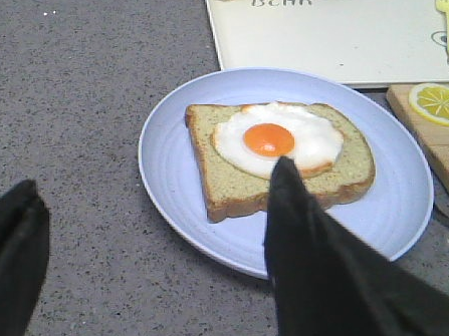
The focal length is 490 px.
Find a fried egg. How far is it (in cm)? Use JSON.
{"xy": [263, 132], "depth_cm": 40.4}
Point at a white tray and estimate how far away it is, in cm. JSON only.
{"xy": [375, 34], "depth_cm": 58.0}
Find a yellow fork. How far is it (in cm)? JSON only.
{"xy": [446, 2], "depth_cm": 62.6}
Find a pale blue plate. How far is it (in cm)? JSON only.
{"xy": [391, 216], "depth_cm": 37.7}
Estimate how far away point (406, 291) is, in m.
0.07
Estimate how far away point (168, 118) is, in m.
0.44
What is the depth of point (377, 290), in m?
0.07
